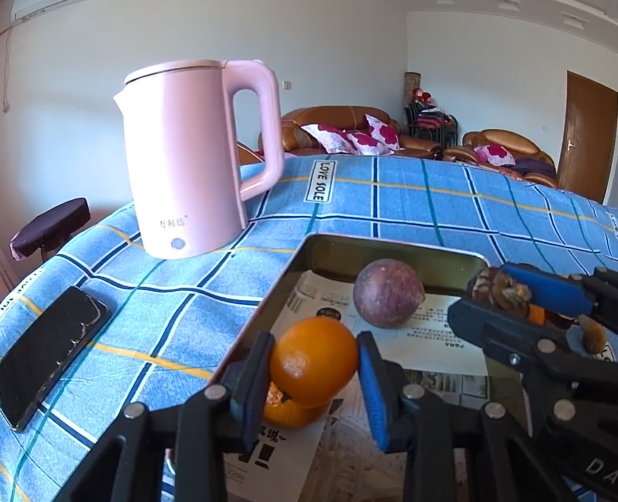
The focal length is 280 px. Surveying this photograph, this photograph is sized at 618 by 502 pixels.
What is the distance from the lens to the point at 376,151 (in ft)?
7.856

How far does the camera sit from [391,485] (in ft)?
0.312

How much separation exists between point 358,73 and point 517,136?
2.280m

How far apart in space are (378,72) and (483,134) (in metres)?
1.677

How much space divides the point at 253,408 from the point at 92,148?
2.210 metres

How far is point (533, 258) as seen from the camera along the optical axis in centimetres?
26.4

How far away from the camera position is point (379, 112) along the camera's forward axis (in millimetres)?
3106

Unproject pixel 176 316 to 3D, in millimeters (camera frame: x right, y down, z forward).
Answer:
(-105, 50, 196)

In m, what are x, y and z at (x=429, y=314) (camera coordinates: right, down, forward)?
(0.095, 0.049, 0.200)

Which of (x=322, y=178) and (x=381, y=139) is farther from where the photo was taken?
(x=381, y=139)

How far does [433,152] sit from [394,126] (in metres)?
0.638

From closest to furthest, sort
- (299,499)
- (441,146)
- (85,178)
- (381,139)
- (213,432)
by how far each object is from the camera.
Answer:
(213,432) → (299,499) → (85,178) → (381,139) → (441,146)

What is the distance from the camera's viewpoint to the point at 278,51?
7.150 ft

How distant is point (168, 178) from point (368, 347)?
0.833 feet

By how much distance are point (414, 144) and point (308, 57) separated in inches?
64.27

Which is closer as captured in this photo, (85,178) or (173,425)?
(173,425)

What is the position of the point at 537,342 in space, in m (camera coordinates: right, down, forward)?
(0.077, 0.029, 0.065)

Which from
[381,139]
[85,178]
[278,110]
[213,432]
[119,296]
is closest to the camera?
[213,432]

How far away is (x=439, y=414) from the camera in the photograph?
62mm

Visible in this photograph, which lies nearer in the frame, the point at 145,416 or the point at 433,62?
the point at 145,416

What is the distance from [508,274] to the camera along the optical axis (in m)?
0.109

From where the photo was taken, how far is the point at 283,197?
0.384m

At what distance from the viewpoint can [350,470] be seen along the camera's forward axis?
0.346ft
